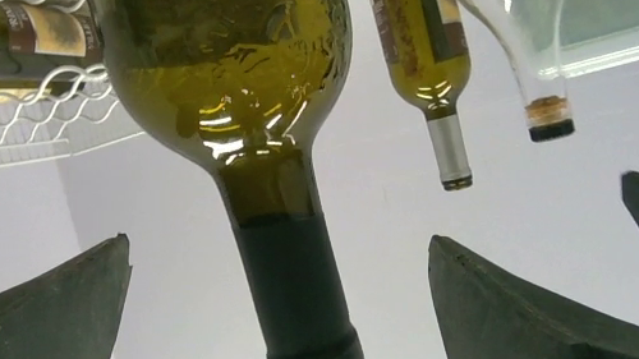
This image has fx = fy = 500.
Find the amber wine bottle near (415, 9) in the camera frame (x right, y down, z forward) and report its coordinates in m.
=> [0.102, -0.143, 0.436]
